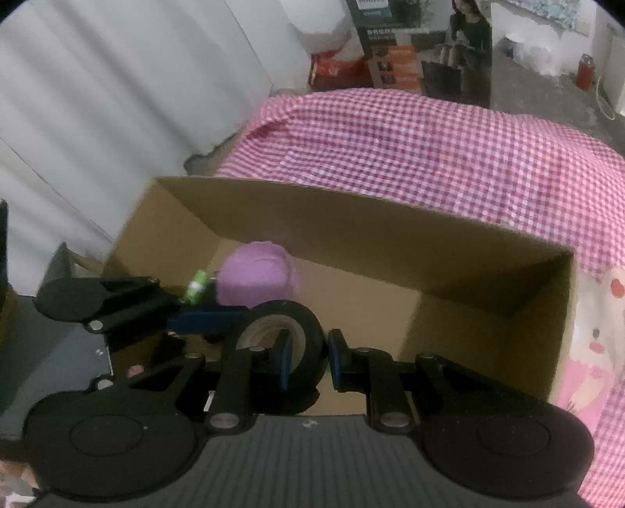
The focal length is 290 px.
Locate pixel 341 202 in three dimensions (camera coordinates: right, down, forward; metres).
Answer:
(0.015, -0.034, 0.152)

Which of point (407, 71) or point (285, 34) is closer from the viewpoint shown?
point (407, 71)

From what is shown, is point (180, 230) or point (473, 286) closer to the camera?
point (473, 286)

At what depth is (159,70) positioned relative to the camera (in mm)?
787

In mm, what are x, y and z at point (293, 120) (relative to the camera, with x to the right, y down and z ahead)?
(-24, -179, 326)

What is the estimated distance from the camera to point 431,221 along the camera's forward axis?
0.431 ft

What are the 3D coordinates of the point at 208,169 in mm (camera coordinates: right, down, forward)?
(-434, -412, 1129)

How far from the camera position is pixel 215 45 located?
0.85 meters

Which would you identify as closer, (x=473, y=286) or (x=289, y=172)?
(x=473, y=286)

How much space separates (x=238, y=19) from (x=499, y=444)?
1432mm

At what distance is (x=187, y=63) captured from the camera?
0.84 meters

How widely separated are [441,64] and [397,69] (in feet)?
0.51

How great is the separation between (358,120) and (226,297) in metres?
0.23

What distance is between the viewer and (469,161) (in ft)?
0.79

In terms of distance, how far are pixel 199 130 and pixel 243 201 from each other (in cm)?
109.2

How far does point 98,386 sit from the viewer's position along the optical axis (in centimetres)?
8.5

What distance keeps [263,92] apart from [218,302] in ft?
4.12

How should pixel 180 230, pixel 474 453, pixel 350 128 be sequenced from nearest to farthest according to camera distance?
pixel 474 453 → pixel 180 230 → pixel 350 128

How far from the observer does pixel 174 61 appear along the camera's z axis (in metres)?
0.80

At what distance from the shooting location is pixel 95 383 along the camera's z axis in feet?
0.28

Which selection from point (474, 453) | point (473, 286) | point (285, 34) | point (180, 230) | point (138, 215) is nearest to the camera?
point (474, 453)

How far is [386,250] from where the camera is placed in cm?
18.0

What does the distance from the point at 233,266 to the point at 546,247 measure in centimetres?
23.7
